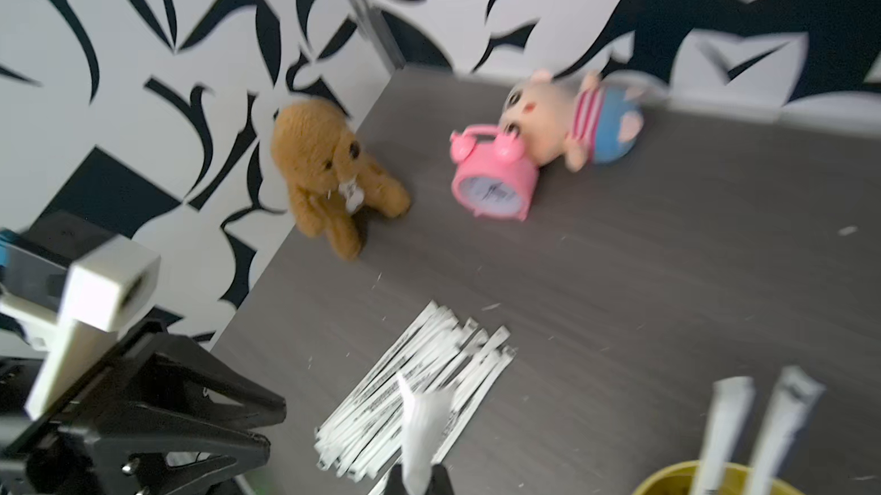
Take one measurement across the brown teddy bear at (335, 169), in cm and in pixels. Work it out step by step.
Physical size ~ 12.1 cm
Edge pixels: (290, 207), (362, 148)
Apparent size = sqrt((362 - 290)**2 + (207 - 148)**2) = 93 px
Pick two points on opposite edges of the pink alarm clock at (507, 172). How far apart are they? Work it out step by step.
Physical size ~ 10.0 cm
Edge pixels: (456, 172), (537, 172)
Apparent size = 537 - 456 = 81 px
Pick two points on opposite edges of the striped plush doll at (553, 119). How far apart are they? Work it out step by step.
Physical size ~ 16.6 cm
Edge pixels: (501, 117), (642, 125)
Apparent size = sqrt((642 - 501)**2 + (125 - 117)**2) = 141 px
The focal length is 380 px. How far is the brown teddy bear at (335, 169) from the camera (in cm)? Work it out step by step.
Depth = focal length * physical size / apparent size = 380 * 12.1 / 93 = 49.4 cm
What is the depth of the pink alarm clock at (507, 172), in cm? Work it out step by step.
Depth = focal length * physical size / apparent size = 380 * 10.0 / 81 = 46.9 cm
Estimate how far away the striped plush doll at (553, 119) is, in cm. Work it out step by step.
Depth = focal length * physical size / apparent size = 380 * 16.6 / 141 = 44.7 cm
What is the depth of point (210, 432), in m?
0.205
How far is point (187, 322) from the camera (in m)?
0.706
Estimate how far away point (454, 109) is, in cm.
68.2
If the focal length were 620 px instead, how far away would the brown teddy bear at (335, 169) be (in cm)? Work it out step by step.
Depth = focal length * physical size / apparent size = 620 * 12.1 / 93 = 80.7 cm
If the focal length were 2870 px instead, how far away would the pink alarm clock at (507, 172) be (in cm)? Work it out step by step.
Depth = focal length * physical size / apparent size = 2870 * 10.0 / 81 = 354.3 cm
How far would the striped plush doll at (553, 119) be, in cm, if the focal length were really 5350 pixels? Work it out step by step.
Depth = focal length * physical size / apparent size = 5350 * 16.6 / 141 = 629.9 cm
